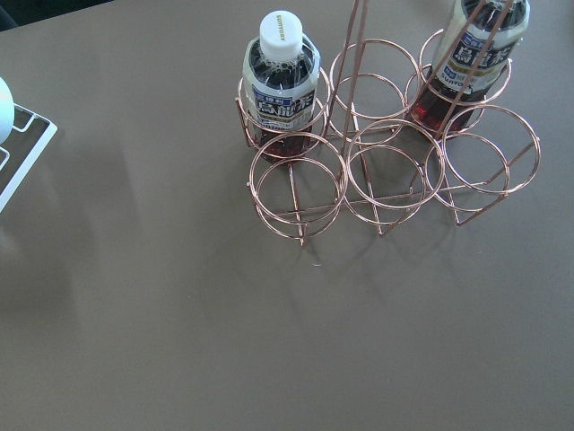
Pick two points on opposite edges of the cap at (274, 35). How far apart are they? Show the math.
Real size ~ 3.0 cm
Opposite edges: (259, 35), (302, 35)
Apparent size = 302 - 259 = 43 px
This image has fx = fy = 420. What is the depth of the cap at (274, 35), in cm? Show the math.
Depth = focal length * real size / apparent size = 420 * 3.0 / 43 = 29.3 cm
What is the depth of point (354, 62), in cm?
51.8
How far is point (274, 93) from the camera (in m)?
0.321
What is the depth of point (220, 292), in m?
0.453
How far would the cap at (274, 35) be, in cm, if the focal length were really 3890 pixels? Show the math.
Depth = focal length * real size / apparent size = 3890 * 3.0 / 43 = 271.4 cm
